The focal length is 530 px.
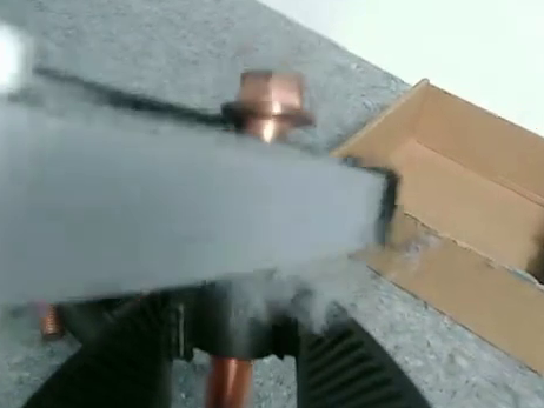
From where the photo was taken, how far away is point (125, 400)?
86 mm

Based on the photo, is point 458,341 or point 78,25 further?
point 78,25

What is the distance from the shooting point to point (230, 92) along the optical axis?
414 mm

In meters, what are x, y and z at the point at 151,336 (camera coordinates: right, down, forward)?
(-0.023, 0.025, 0.101)

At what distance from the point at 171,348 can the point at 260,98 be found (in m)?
0.052

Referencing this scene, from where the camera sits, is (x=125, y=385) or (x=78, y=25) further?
(x=78, y=25)

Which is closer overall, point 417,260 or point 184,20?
point 417,260

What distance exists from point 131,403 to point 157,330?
1.9 centimetres

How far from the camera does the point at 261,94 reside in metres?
0.104

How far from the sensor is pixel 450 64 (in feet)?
1.518

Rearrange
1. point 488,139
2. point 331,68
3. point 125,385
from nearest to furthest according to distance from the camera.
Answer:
point 125,385 → point 488,139 → point 331,68

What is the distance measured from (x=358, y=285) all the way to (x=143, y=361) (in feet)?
0.689

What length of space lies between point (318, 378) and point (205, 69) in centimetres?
37.1

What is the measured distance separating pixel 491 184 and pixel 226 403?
325 mm

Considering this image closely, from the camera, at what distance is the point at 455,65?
0.460 m

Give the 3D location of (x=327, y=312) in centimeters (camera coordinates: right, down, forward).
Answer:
(1.2, 2.2, 11.0)

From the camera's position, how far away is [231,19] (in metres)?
0.518

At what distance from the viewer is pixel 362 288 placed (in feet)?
0.954

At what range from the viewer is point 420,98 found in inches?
14.94

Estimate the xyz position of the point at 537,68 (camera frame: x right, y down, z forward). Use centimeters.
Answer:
(21.0, -10.7, 42.0)

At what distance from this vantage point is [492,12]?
42.3 centimetres

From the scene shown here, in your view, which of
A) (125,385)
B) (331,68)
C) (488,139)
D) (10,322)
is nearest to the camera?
(125,385)

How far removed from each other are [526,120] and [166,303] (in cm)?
41.5
